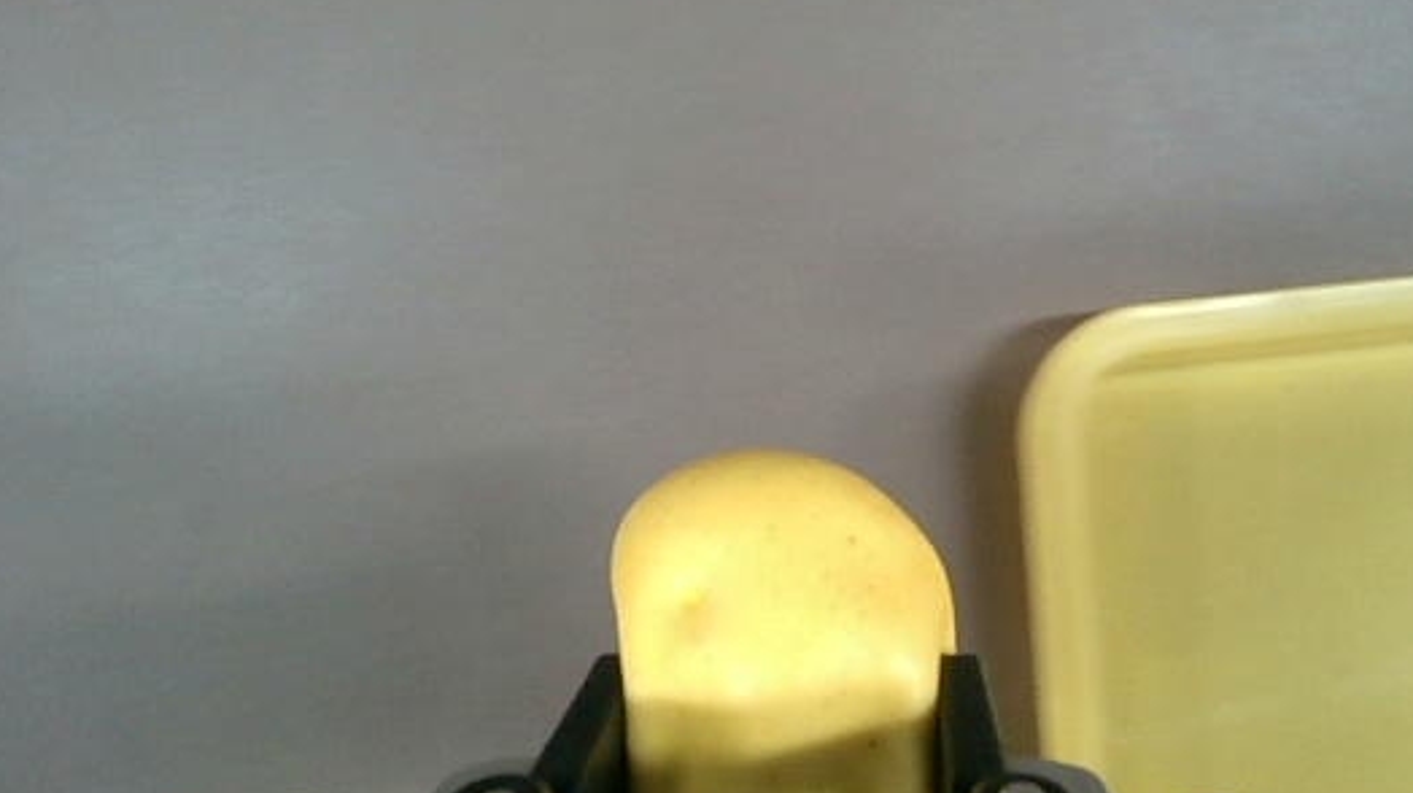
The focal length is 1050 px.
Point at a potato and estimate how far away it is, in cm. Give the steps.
Location: (783, 605)
Edges: (628, 723), (930, 725)
Span in pixels = √((930 - 628)² + (725 - 723)²) = 302 px
Physical span ≈ 4.0 cm
Distance = focal length · physical span / span in pixels = 1050 · 4.0 / 302 = 13.9 cm
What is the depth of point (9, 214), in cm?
28.9
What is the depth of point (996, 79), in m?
0.31
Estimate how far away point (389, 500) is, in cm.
30.6
